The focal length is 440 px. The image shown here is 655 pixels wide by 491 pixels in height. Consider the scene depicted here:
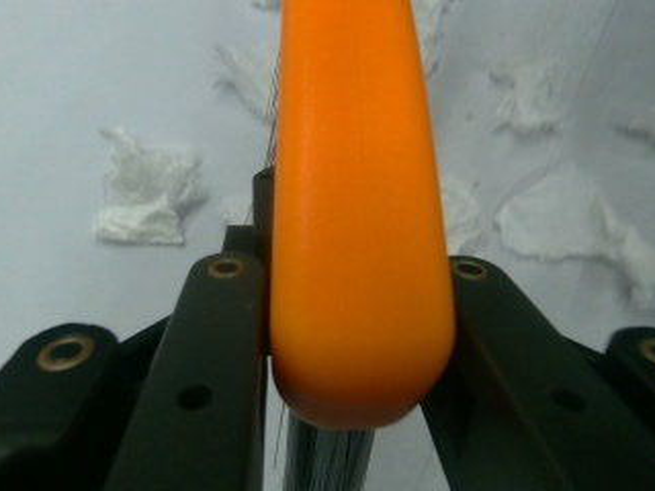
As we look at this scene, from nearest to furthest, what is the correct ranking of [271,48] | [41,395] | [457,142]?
1. [41,395]
2. [457,142]
3. [271,48]

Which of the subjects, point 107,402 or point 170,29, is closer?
point 107,402

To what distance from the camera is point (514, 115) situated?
236 mm

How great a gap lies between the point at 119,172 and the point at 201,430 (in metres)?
0.204

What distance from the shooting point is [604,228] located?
0.686 feet

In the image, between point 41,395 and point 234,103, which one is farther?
point 234,103

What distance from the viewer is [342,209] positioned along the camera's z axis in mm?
69

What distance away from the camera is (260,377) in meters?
0.063

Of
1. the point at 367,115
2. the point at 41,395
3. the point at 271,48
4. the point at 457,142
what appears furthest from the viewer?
the point at 271,48

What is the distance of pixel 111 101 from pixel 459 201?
19.9 centimetres

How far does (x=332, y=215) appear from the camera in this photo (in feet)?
0.226

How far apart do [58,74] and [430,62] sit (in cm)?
22.0

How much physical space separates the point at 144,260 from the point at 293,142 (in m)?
0.159

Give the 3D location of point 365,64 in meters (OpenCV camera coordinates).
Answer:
(0.006, -0.031, 0.077)

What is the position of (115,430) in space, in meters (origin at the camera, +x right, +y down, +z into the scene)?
(-0.030, 0.027, 0.061)

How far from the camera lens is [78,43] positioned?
0.865ft

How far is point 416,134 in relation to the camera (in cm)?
7.5

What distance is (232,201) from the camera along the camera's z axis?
21.9 cm

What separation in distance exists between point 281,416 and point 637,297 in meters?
0.158

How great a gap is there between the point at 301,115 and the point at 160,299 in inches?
6.01

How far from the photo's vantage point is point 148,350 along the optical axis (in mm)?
76

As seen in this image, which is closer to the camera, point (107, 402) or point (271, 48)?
point (107, 402)

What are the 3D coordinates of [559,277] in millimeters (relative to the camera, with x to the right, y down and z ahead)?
(101, 14, 201)
